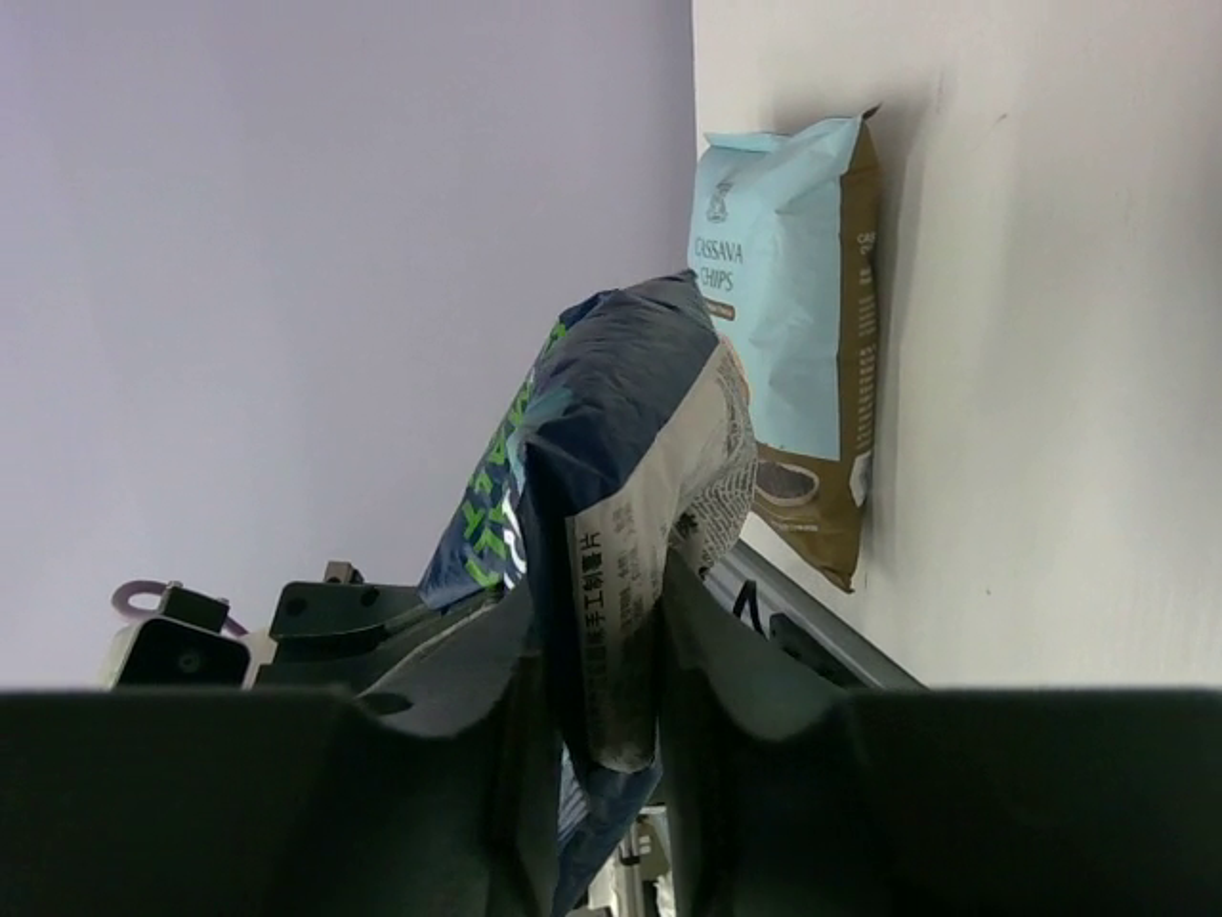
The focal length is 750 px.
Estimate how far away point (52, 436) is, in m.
0.641
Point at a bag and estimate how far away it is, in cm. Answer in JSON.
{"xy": [787, 205], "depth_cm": 38.1}
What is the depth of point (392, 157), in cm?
64.6
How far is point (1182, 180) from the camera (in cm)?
25.1
